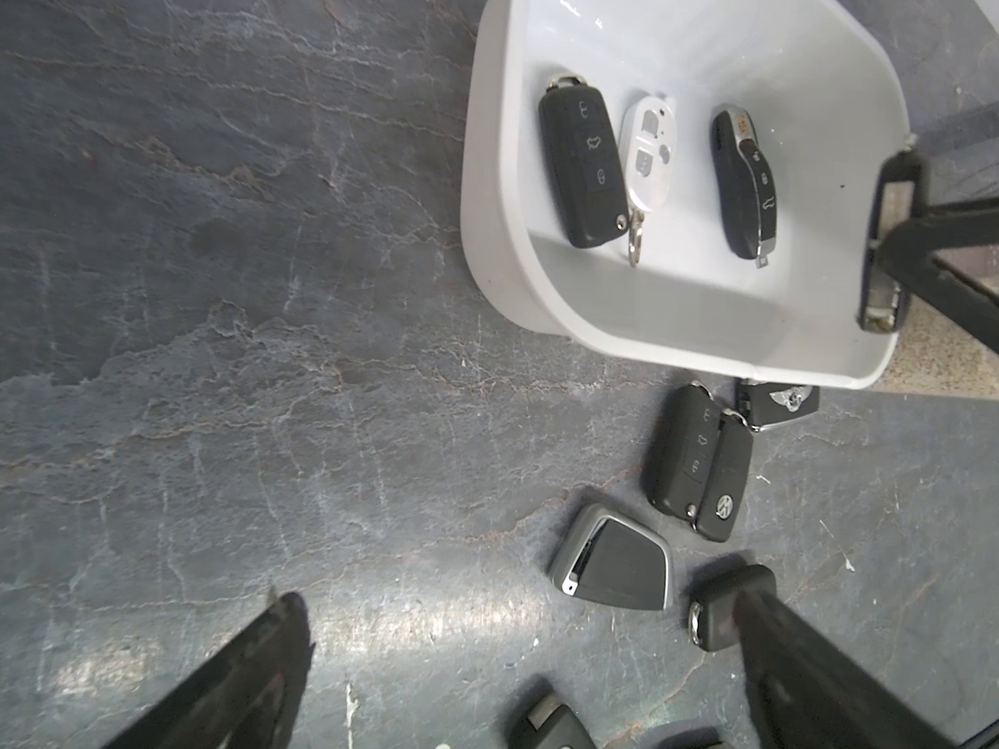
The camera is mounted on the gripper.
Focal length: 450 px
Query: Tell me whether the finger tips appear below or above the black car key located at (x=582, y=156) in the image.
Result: The finger tips appear below the black car key located at (x=582, y=156) in the image.
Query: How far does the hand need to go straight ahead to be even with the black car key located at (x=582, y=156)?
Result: Around 14.7 cm to go.
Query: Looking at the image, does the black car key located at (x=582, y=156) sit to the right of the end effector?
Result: Yes.
